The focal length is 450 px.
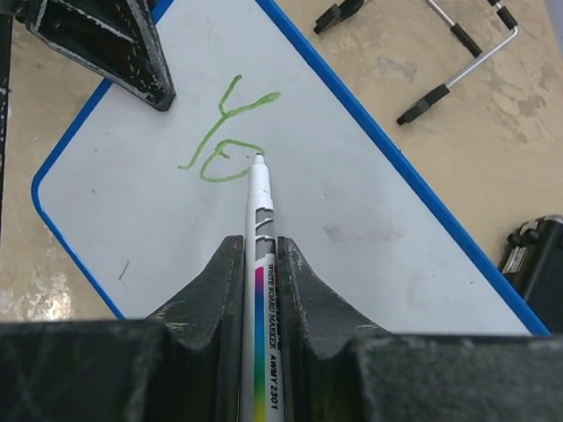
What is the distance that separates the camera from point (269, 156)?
0.713 feet

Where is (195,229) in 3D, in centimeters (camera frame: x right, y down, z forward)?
(-4.7, 1.0, 24.5)

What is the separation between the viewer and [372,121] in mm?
199

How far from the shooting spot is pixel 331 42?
0.54 m

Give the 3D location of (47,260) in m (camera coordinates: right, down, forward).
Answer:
(-0.214, 0.046, 0.399)

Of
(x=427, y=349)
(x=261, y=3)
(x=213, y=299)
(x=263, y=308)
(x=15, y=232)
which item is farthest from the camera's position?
(x=15, y=232)

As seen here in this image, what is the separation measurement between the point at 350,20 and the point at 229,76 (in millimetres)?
394

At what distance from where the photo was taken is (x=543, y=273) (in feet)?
1.49

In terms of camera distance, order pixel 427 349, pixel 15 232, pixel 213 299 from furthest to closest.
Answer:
pixel 15 232 > pixel 213 299 > pixel 427 349

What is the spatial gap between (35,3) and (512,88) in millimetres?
570

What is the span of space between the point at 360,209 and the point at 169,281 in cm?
12.3

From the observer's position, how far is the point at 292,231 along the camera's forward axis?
0.730 ft

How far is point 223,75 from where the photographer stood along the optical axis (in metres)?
0.21

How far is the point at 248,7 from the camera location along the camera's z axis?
0.20 m

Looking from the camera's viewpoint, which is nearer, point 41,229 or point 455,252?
point 455,252

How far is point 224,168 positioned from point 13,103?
32.0 cm

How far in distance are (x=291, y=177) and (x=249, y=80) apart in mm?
50

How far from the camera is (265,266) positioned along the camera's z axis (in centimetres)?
12.5

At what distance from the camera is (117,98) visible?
0.794ft

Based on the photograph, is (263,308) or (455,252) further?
(455,252)

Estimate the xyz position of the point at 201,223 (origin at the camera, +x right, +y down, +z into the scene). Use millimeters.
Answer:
(-44, 7, 243)

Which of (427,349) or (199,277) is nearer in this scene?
(427,349)

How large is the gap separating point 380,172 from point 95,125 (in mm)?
163
